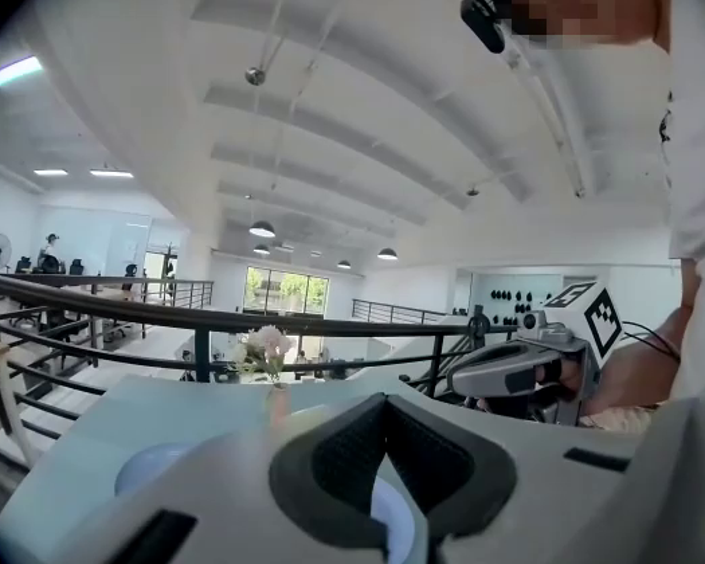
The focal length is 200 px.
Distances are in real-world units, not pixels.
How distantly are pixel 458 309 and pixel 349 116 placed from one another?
5.12 metres

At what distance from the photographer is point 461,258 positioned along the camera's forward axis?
177.95 inches

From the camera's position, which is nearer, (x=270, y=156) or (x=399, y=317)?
(x=270, y=156)

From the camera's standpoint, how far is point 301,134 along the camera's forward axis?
3.12 meters

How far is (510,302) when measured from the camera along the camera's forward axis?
459.9 cm

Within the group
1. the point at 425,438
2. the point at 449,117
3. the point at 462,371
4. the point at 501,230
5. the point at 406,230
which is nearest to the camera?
the point at 425,438

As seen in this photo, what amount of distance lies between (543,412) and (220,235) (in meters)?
7.58

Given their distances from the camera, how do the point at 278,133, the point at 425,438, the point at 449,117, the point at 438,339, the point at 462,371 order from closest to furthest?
the point at 425,438, the point at 462,371, the point at 438,339, the point at 449,117, the point at 278,133

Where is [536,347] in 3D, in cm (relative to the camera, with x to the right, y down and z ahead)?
(18.7, 6.6, 15.2)

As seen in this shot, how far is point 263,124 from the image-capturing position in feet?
9.35

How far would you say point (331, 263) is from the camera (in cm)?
678.7

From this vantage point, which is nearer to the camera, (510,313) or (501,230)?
(501,230)

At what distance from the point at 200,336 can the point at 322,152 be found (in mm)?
3870

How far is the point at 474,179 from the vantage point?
3.35 m

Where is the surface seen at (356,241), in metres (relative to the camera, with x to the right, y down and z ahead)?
(0.124, -1.380, 6.790)

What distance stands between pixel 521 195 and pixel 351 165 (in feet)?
11.56

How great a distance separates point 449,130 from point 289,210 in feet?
13.59

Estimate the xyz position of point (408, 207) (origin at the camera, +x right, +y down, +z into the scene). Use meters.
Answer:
(1.454, -1.997, 5.097)

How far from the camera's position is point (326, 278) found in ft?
21.95

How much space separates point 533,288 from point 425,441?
6.21 metres

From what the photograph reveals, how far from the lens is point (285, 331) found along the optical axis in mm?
880

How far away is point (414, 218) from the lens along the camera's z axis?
530.7 centimetres

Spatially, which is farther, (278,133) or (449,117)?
(278,133)
